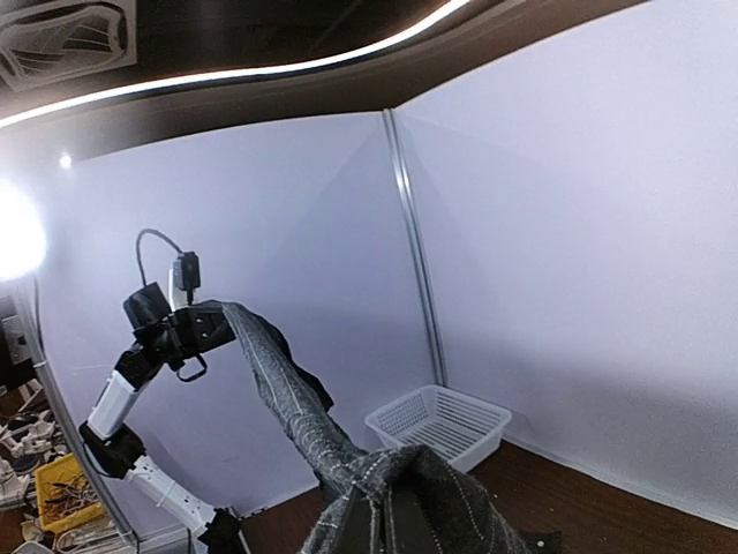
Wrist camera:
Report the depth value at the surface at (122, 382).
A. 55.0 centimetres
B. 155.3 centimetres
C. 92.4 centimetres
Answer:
A
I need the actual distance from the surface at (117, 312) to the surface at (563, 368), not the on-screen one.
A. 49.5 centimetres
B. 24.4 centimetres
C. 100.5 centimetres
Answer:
C
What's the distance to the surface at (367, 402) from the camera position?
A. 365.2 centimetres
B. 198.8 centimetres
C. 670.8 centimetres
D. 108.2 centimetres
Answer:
D
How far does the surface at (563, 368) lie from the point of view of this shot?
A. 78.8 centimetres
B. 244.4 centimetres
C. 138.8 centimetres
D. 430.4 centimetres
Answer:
A
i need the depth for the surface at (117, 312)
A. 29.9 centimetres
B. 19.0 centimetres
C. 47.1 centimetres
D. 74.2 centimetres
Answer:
D
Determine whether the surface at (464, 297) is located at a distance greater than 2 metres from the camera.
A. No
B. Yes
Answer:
A
